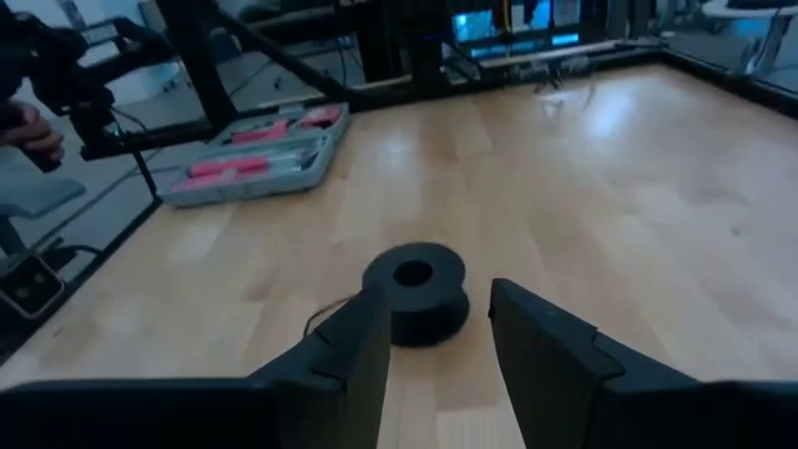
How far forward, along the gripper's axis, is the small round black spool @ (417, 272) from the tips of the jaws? ~5.8 inches
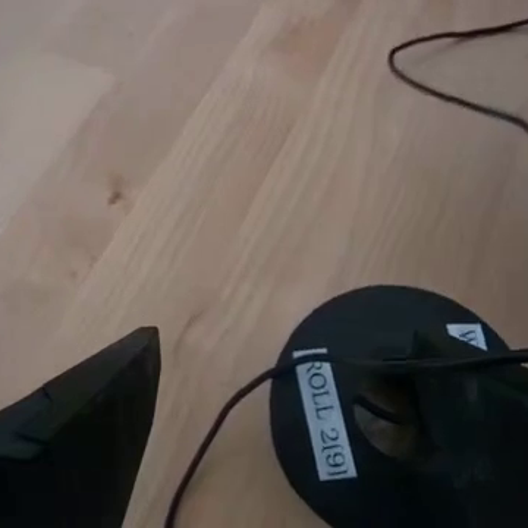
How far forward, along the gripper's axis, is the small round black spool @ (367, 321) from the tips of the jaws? ~1.0 inches
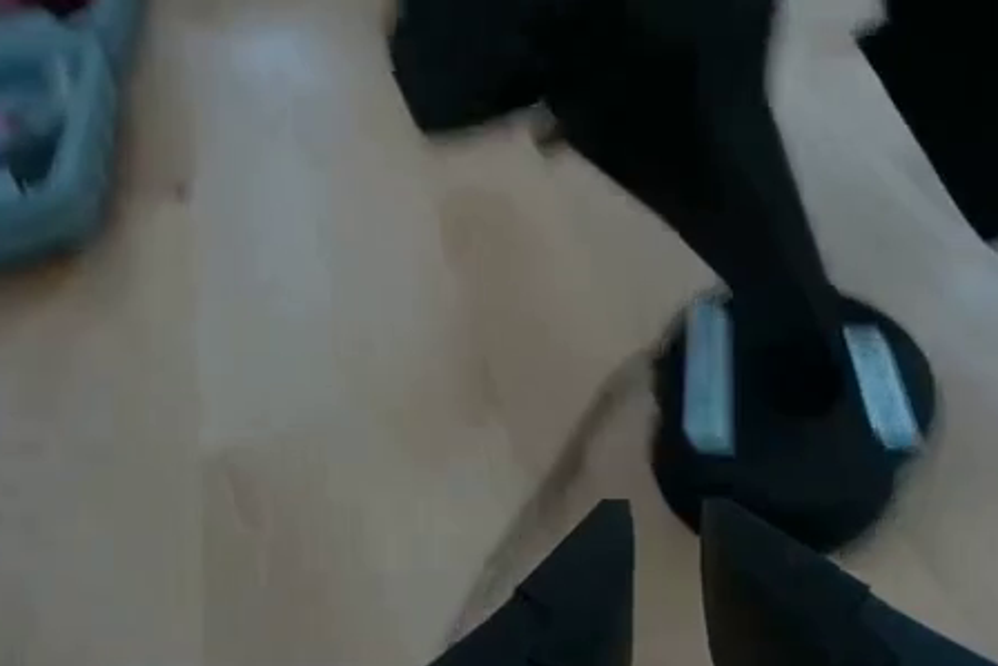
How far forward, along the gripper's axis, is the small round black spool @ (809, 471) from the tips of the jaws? ~2.0 inches
